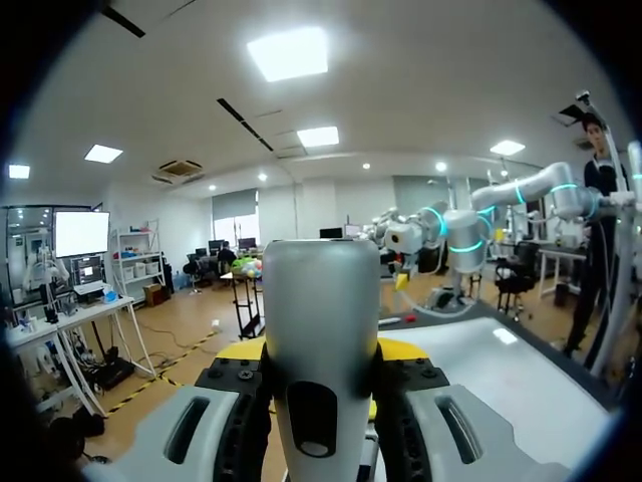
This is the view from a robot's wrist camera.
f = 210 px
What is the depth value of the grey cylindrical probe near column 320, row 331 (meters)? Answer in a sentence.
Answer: The distance from the camera to the grey cylindrical probe near column 320, row 331 is 0.07 meters.
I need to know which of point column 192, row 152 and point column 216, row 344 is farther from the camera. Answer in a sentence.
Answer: Comparing point column 192, row 152 with point column 216, row 344, the object at greater depth is point column 192, row 152.
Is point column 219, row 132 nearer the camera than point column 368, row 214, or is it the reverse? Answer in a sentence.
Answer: Out of point column 219, row 132 and point column 368, row 214, closest to the camera is point column 219, row 132.
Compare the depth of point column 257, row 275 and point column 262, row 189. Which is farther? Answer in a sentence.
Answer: Of point column 257, row 275 and point column 262, row 189, the one sitting further away is point column 262, row 189.
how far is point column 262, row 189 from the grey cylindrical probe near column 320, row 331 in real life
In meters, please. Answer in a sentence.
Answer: Between the grey cylindrical probe near column 320, row 331 and point column 262, row 189, the distance is 5.53 meters.
